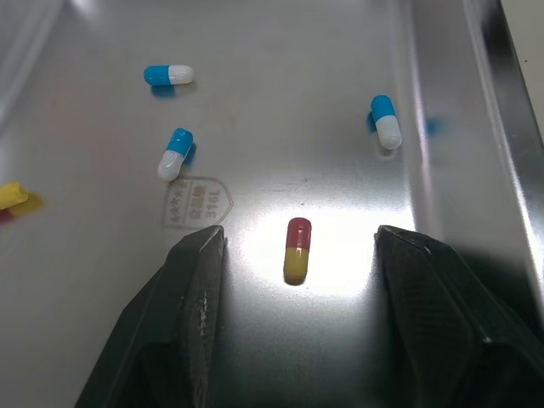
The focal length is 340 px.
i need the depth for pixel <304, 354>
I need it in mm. Approx. 92 millimeters
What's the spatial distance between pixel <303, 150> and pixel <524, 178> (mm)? Approx. 66 millimeters
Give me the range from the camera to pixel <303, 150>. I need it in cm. Approx. 12.0 centimeters
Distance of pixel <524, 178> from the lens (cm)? Approx. 8.7 centimeters
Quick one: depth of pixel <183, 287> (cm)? Approx. 6.7 centimeters
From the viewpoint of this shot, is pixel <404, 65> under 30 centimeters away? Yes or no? Yes
